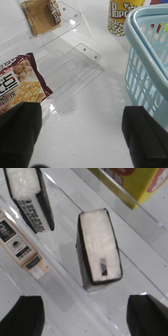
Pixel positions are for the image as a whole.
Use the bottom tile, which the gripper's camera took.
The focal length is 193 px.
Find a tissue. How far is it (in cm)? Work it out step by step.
Location: (98, 248)
Endpoints: (90, 211), (104, 286)
Apparent span = sqrt((104 - 90)**2 + (286 - 211)**2) = 76 px
True span ~ 5.6 cm
Depth = focal length * true span / apparent span = 193 * 5.6 / 76 = 14.2 cm
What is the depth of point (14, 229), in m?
0.20
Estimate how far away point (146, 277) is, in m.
0.28
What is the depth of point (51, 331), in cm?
26.1
